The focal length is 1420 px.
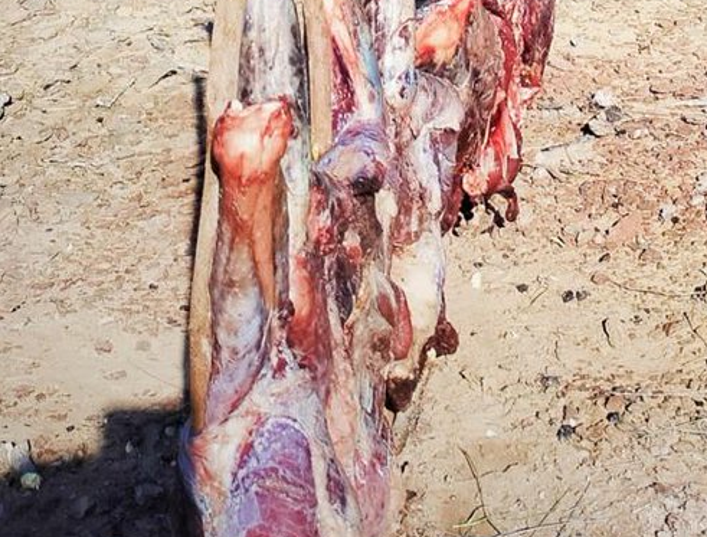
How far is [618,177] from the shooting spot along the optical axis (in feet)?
10.9

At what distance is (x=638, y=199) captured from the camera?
10.6ft

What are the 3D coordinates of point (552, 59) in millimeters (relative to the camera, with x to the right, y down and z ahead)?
(553, -582, 3901)

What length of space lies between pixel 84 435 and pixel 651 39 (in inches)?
81.0

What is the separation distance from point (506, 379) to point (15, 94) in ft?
6.23

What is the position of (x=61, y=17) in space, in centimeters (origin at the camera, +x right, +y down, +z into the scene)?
(-89, -77, 443)

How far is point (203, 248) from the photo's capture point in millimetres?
1774

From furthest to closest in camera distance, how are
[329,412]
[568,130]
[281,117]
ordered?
[568,130] → [329,412] → [281,117]

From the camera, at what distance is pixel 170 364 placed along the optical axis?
286 cm

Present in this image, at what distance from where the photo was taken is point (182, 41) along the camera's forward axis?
4.18 m

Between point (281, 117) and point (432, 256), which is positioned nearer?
point (281, 117)

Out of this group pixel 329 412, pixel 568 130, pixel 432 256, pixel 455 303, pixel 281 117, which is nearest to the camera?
pixel 281 117

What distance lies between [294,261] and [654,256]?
1341mm

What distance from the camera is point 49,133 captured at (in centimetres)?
378

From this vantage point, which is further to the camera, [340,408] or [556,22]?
[556,22]

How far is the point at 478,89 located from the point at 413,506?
894 mm

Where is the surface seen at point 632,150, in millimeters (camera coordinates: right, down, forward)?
(682, -288, 3412)

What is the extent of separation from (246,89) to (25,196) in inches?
68.1

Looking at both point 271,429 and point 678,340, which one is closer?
point 271,429

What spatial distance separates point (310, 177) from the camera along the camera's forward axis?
6.48 ft

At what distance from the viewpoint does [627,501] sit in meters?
2.40

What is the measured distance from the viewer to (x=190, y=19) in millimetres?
4314

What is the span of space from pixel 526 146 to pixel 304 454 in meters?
1.85
